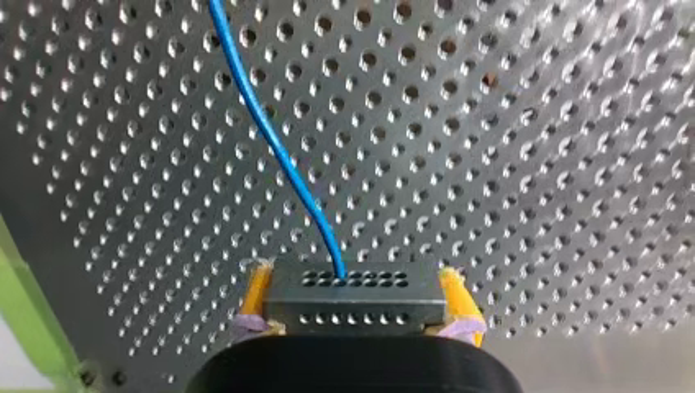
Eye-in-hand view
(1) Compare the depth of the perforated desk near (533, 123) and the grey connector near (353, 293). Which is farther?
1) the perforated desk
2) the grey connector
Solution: 1
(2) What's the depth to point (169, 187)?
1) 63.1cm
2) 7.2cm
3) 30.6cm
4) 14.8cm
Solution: 3
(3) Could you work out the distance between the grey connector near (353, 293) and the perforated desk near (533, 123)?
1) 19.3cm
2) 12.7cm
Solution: 1
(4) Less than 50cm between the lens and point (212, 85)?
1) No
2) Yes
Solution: 2
